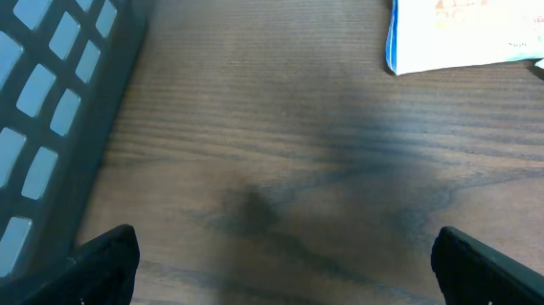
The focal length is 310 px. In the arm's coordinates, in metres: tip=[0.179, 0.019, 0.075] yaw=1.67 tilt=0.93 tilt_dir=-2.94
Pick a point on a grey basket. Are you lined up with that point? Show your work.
Grey basket: pixel (60, 26)
Where the gripper would land if it went straight down: (301, 264)
Offset right in the image: about -0.118 m
Offset up in the image: about 0.110 m
Image right, in the arm's axes = (cos(yaw), sin(yaw)) = (cos(1.67), sin(1.67)) = (-0.099, 0.995)
Image up, in the arm's axes = (-sin(yaw), cos(yaw)) = (-0.995, -0.099)
Move = offset right * image right + offset up * image up = -0.118 * (-0.099, 0.995) + 0.110 * (-0.995, -0.099) = (-0.098, -0.128) m
Goal = tip + move = (0.179, 0.019) + (-0.098, -0.128) = (0.081, -0.109) m
Length of the move = sqrt((-0.098)^2 + (-0.128)^2) = 0.161 m
Lined up (within 0.02 m)? 0.161 >= 0.02, so no
